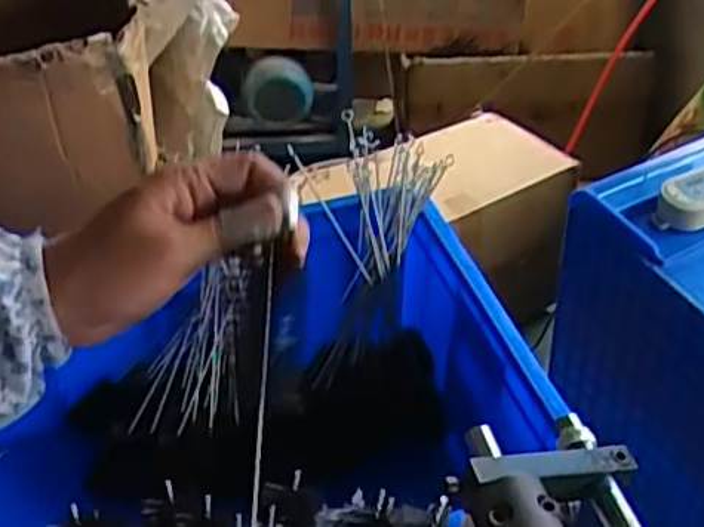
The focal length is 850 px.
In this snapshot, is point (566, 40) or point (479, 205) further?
point (566, 40)

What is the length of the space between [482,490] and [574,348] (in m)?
0.64

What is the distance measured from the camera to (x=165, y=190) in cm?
35.7

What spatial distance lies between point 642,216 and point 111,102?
651 mm

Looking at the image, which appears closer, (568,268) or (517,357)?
(517,357)

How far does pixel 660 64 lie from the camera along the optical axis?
2.12 m

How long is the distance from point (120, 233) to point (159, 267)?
2.0 centimetres

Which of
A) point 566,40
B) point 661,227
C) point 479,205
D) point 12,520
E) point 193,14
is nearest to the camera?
point 661,227

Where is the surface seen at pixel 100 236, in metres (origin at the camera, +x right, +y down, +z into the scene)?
(-0.100, -0.011, 0.344)

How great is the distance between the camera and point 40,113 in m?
1.02

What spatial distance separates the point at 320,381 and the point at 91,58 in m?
0.49

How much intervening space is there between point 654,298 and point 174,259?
620mm

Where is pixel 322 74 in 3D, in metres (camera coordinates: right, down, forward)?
(-0.073, -0.469, 2.113)

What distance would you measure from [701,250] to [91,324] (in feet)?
2.11

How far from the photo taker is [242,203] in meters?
0.37

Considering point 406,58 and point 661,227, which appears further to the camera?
point 406,58

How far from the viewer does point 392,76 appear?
224.7 cm

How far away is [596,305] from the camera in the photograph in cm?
94.0

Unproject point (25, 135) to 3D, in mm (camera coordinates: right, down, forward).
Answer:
(-390, -154, 1039)

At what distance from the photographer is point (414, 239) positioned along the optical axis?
3.011ft

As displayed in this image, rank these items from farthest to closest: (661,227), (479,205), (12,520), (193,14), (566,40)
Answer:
(566,40), (193,14), (479,205), (12,520), (661,227)

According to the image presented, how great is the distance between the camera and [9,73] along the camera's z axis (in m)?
0.97

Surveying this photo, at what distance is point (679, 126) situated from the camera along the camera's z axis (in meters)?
1.43
